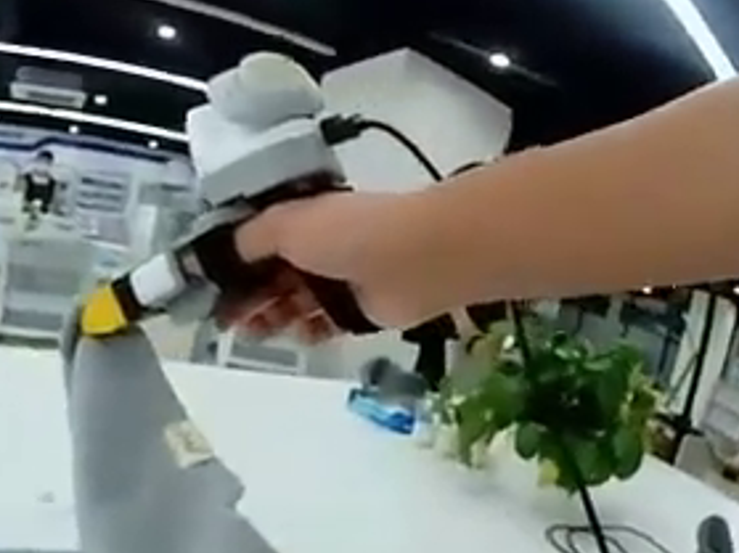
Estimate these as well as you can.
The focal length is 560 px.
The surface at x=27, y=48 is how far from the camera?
4.373 m.
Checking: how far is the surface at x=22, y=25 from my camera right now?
4.147 m.
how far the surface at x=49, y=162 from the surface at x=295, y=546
6.260 m.
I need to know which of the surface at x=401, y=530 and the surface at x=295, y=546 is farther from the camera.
The surface at x=401, y=530.
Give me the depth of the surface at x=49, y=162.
5.496 m.
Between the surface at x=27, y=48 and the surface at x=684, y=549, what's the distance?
5.807 m.
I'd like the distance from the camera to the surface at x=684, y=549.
0.853 m.
